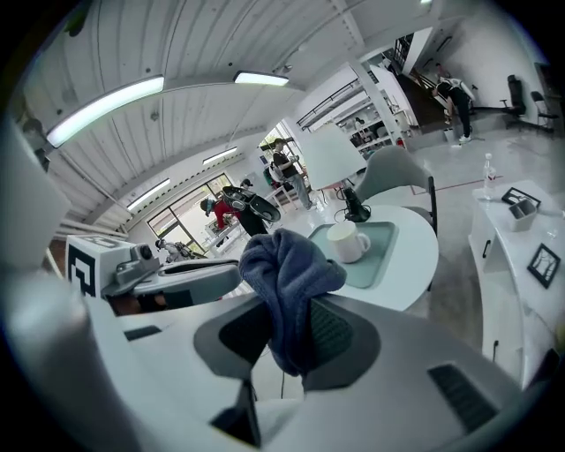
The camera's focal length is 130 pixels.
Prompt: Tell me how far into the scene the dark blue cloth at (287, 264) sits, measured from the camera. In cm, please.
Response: 9.7 cm

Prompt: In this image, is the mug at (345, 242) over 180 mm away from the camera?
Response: yes

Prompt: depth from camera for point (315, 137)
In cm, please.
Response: 35.4 cm

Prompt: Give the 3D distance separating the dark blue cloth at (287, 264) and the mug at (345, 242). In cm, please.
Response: 26.4 cm

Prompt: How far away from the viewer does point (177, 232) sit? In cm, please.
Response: 359.1 cm

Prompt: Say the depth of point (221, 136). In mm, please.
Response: 2936 mm

